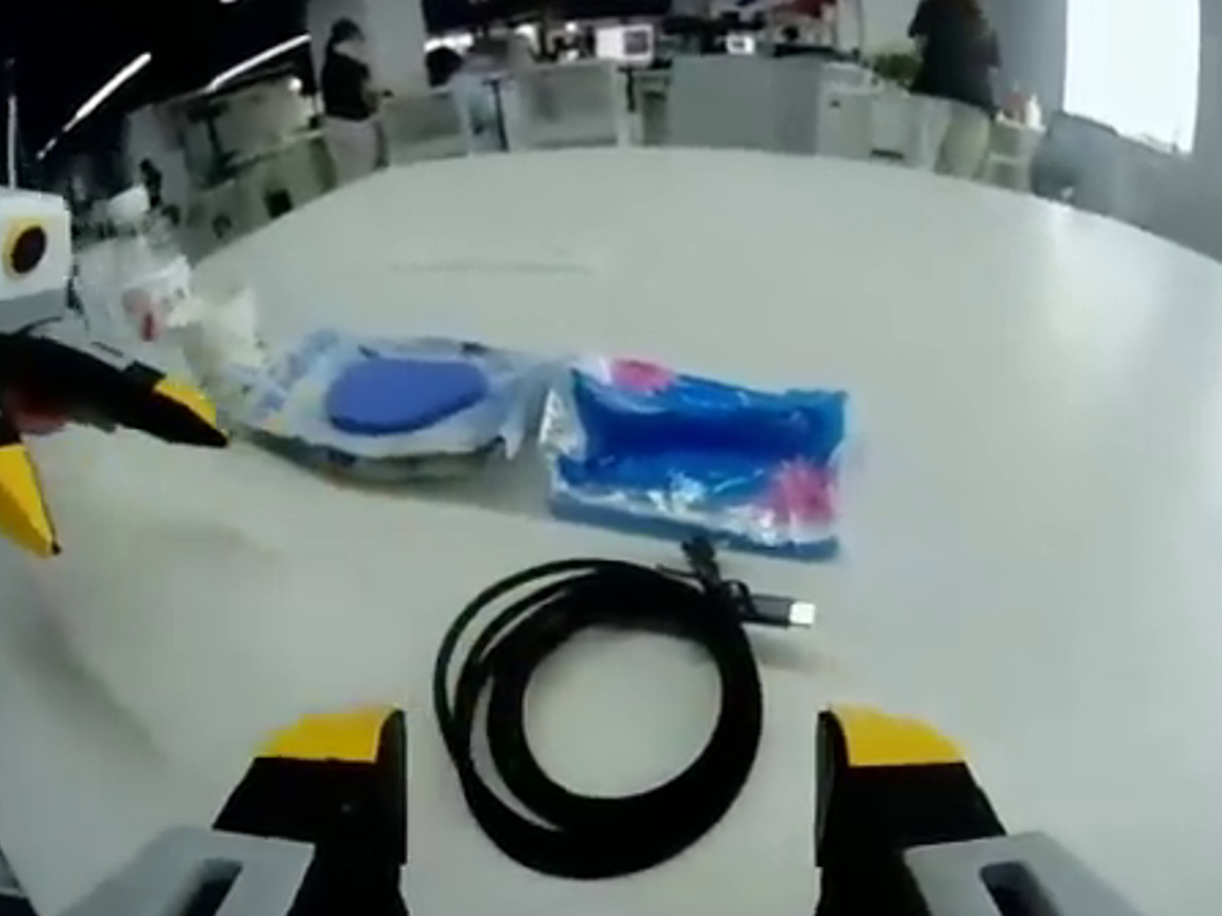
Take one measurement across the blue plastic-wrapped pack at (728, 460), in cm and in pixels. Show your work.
Physical span ≈ 13.3 cm
Endpoints: (543, 432), (838, 477)
Span in pixels = √((838 - 543)² + (477 - 432)²) = 298 px
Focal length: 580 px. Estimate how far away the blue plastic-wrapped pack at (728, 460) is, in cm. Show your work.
Distance from the camera = focal length × physical span / span in pixels = 580 × 13.3 / 298 = 25.9 cm
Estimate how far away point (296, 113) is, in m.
4.059
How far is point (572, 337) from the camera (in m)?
0.382
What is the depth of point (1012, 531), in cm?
21.5
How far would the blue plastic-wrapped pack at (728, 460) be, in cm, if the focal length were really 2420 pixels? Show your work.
Distance from the camera = focal length × physical span / span in pixels = 2420 × 13.3 / 298 = 108.0 cm
